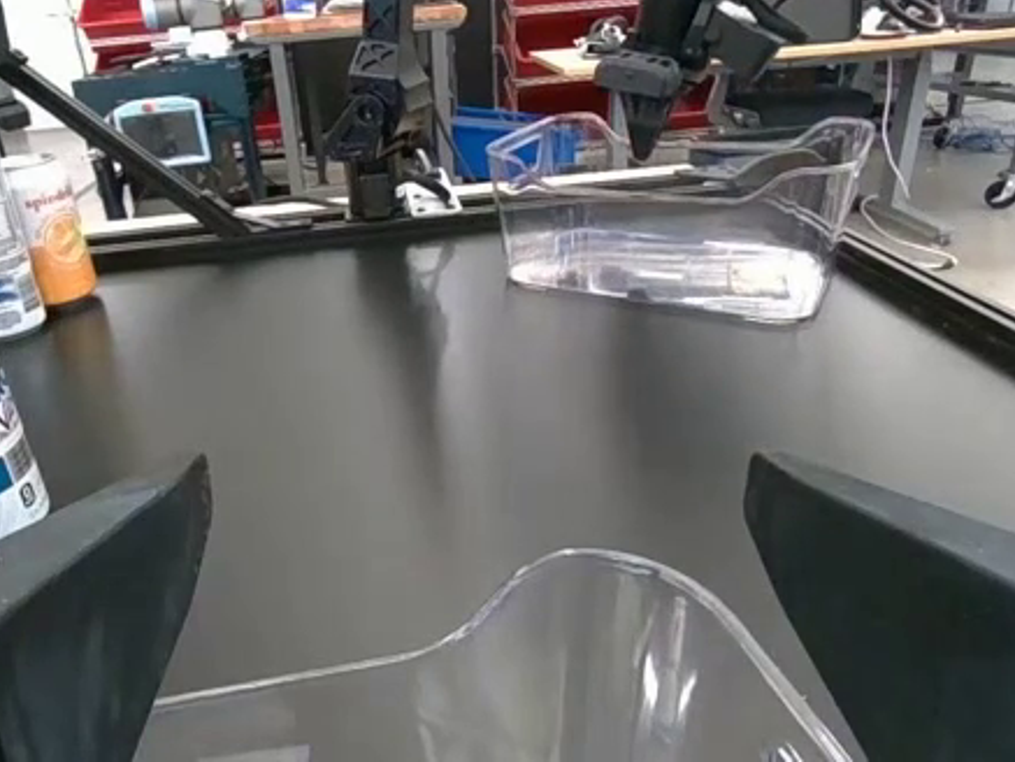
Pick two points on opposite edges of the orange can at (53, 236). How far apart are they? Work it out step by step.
Real size ≈ 12.4 cm
Edges: (31, 155), (71, 301)
Size in the image = √((71 - 31)² + (301 - 155)²) = 151 px
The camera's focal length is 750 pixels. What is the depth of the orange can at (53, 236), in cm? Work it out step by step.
Depth = focal length · real size / size in the image = 750 · 12.4 / 151 = 61.6 cm
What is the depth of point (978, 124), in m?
2.39
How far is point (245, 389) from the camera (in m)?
0.50
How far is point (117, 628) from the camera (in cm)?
8.0
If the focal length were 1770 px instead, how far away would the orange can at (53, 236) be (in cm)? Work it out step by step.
Depth = focal length · real size / size in the image = 1770 · 12.4 / 151 = 145.4 cm
